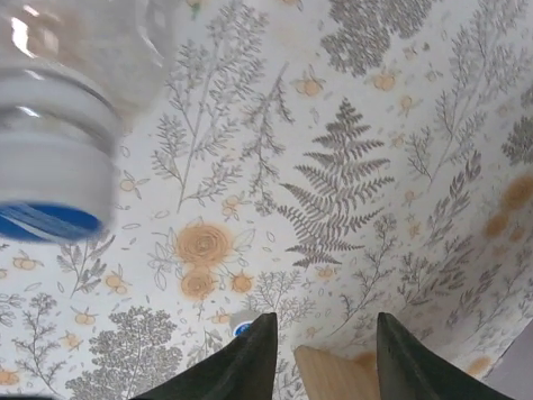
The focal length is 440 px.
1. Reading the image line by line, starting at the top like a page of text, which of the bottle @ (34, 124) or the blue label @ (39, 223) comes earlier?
the bottle
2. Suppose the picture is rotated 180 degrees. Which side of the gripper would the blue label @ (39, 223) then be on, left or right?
right
